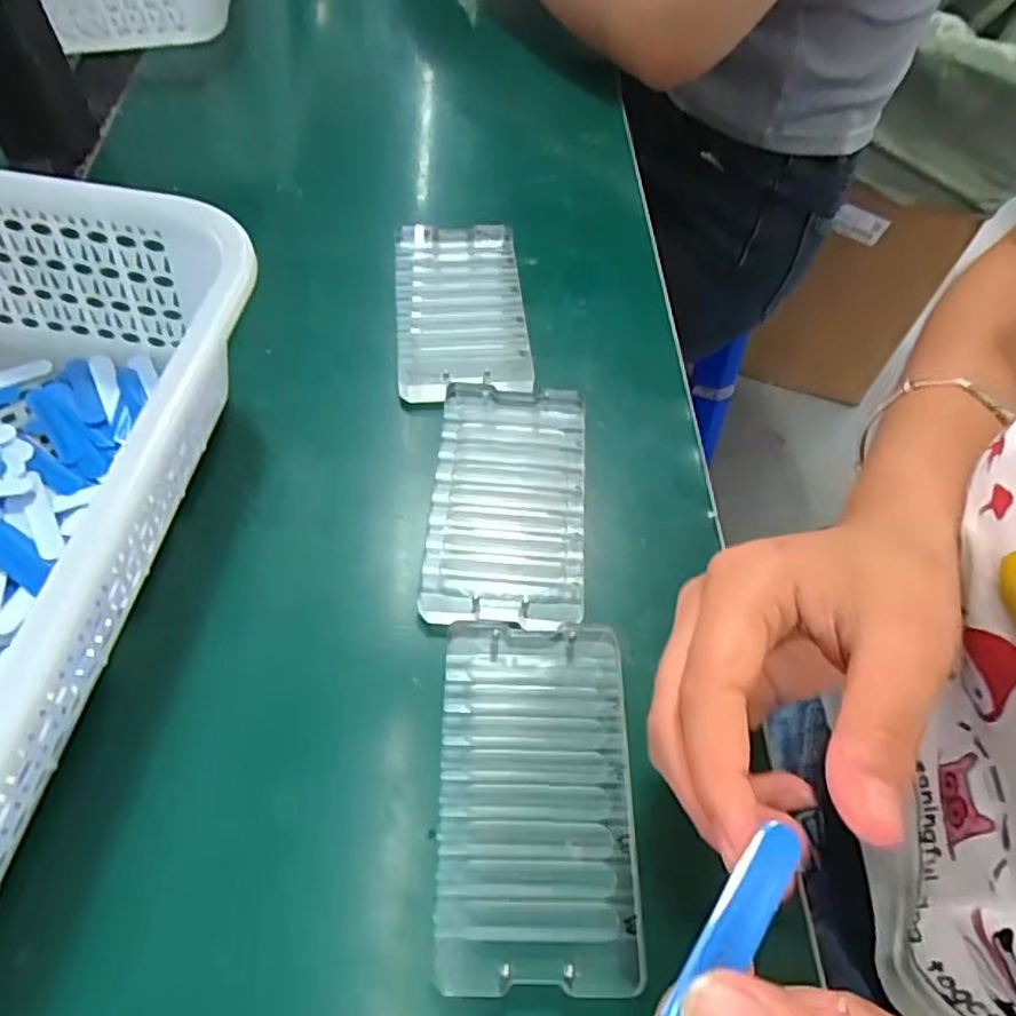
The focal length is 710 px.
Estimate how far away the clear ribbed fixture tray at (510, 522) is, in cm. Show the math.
Opposite edges: (491, 387), (491, 622)
True span: about 10.6 cm
Span in pixels = 622 - 387 = 235 px
Distance = focal length * true span / span in pixels = 710 * 10.6 / 235 = 32.0 cm
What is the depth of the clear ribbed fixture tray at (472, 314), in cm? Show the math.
Opposite edges: (433, 225), (433, 404)
True span: about 9.6 cm
Span in pixels = 404 - 225 = 179 px
Distance = focal length * true span / span in pixels = 710 * 9.6 / 179 = 38.1 cm
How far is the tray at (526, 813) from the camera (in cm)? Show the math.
Opposite edges: (503, 626), (500, 997)
True span: about 13.3 cm
Span in pixels = sqrt((503 - 500)^2 + (997 - 626)^2) = 371 px
Distance = focal length * true span / span in pixels = 710 * 13.3 / 371 = 25.5 cm
